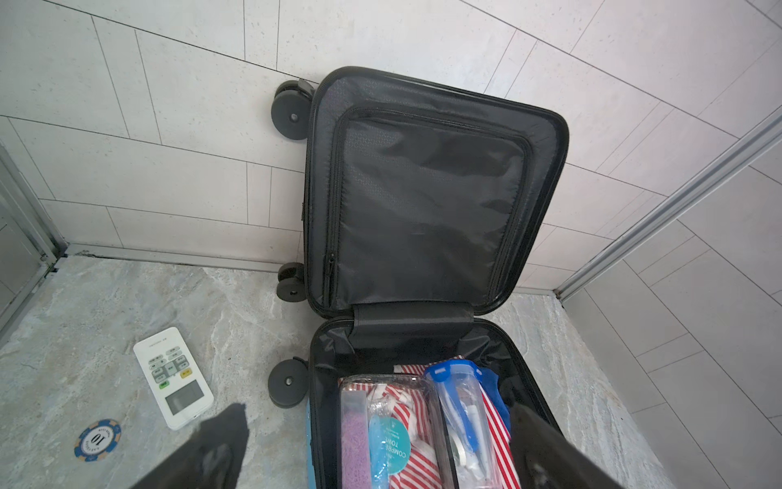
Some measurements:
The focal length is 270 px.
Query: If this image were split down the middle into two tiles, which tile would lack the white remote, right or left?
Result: right
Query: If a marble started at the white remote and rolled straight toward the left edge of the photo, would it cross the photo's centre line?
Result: no
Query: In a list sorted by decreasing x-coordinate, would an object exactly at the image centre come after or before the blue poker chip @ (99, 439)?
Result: before
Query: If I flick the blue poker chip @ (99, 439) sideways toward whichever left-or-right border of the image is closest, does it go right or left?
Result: left
